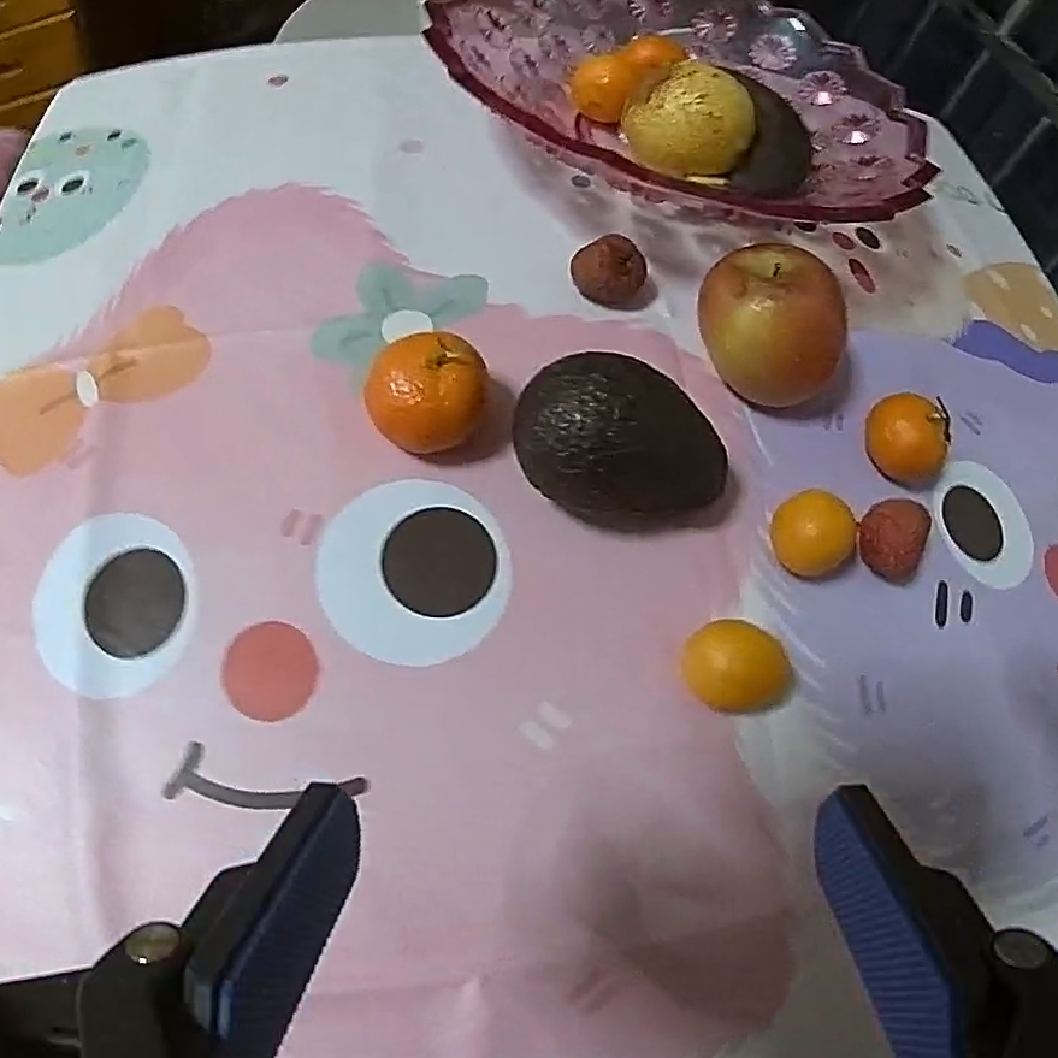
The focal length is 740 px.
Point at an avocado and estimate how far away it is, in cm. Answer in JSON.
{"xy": [613, 438], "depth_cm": 22.9}
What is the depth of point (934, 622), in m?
0.291
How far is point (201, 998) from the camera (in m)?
0.066
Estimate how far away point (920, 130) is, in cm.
31.7
